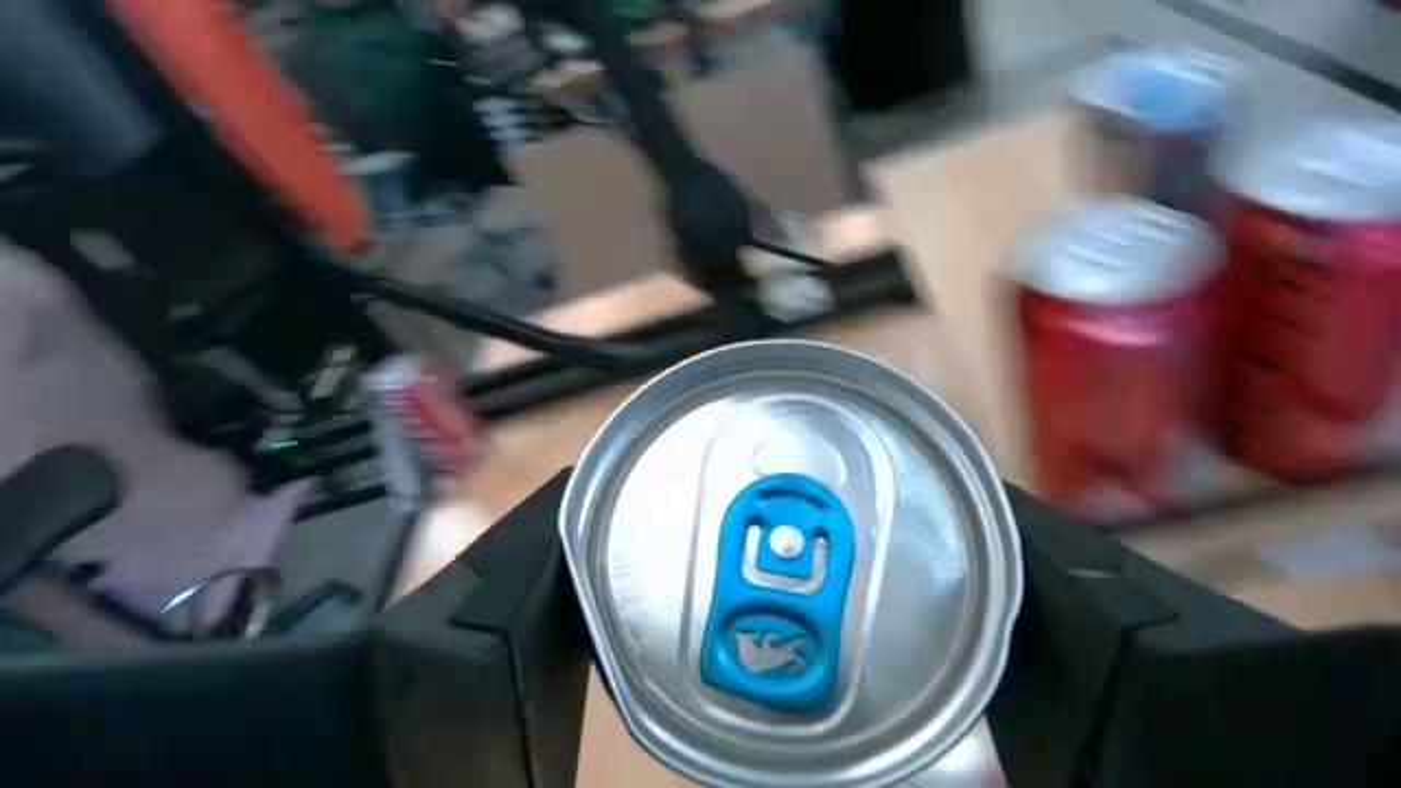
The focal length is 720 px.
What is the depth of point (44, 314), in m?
2.12
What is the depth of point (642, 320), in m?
0.81
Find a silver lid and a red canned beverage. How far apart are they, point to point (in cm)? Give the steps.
Silver lid: at (1121, 252), depth ≈ 22.4 cm
Red canned beverage: at (1310, 215), depth ≈ 20.8 cm
Difference in the image plane ≈ 4.7 cm
Depth difference = 22.4 − 20.8 = 1.6 cm
Straight-line distance = √(difference in the image plane² + depth difference²) = √(4.7² + 1.6²) = 5.0 cm
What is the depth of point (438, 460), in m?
0.72
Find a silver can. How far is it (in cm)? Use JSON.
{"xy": [1154, 97], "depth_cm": 26.2}
